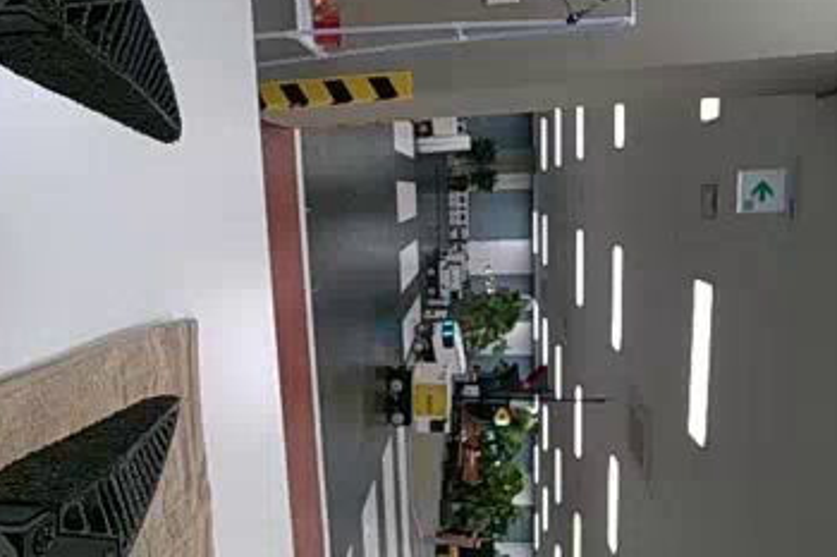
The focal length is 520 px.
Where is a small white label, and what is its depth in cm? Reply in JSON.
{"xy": [764, 185], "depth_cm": 270.3}
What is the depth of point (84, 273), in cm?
34.8
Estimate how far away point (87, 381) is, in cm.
32.0
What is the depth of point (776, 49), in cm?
179.7
